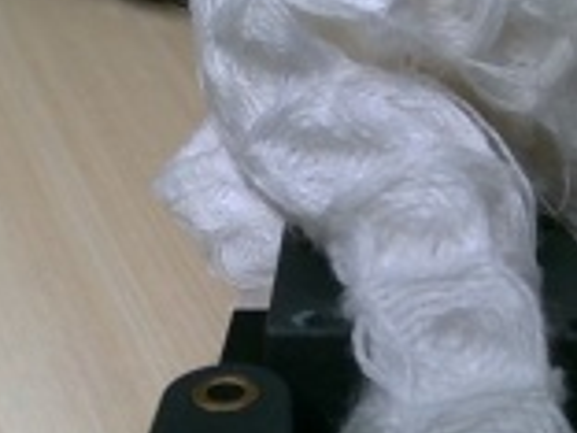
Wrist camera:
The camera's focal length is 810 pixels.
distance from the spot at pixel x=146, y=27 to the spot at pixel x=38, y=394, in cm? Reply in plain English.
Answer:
Measured in 3D, the distance from the spot at pixel x=146, y=27 to the spot at pixel x=38, y=394 is 12.0 centimetres.
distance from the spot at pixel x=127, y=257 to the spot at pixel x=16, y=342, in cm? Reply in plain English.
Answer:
Measured in 3D, the distance from the spot at pixel x=127, y=257 to the spot at pixel x=16, y=342 is 3.2 centimetres.
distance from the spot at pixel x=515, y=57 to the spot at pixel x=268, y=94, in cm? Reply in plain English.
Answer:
Measured in 3D, the distance from the spot at pixel x=515, y=57 to the spot at pixel x=268, y=94 is 2.6 centimetres.
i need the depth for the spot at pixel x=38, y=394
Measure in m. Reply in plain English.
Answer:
The depth of the spot at pixel x=38, y=394 is 0.181 metres.
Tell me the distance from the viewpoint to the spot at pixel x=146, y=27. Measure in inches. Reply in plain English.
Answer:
The distance between the lens and the spot at pixel x=146, y=27 is 9.9 inches.
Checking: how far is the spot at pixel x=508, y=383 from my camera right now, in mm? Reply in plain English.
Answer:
The distance between the lens and the spot at pixel x=508, y=383 is 69 millimetres.
